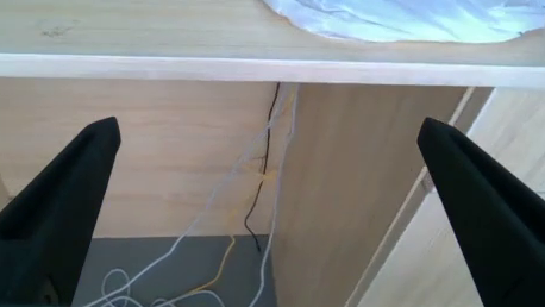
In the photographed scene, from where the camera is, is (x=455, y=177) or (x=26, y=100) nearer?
(x=455, y=177)

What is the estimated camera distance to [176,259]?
118.9 centimetres

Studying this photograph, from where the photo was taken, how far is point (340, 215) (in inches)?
25.31

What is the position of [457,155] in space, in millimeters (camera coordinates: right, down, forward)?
(53, 0, 117)

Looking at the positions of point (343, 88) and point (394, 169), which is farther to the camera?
point (343, 88)

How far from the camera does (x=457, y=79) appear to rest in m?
0.284

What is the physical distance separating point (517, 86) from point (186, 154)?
0.804m

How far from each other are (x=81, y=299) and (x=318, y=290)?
735 millimetres

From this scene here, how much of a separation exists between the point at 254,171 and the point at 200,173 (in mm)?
144

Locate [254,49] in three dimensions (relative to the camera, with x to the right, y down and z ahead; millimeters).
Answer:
(-14, -74, 276)

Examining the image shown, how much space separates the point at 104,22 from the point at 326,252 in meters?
0.555

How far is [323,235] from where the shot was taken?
73.3 cm

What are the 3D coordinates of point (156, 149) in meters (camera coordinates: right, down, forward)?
(-0.294, -0.011, 0.970)

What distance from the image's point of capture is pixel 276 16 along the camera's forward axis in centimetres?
32.7

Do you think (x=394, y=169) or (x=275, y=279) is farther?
(x=275, y=279)

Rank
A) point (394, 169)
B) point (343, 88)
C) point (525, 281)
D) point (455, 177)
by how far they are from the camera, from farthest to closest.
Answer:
point (343, 88) → point (394, 169) → point (455, 177) → point (525, 281)

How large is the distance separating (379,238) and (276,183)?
0.588 meters

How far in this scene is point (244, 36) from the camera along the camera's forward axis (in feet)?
0.951

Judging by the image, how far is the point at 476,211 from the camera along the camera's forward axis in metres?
0.107

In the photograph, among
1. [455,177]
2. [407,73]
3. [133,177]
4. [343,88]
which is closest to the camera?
[455,177]

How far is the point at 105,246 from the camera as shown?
1.189 meters

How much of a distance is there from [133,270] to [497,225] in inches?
47.53

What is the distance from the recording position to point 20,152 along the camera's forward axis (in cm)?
91.7
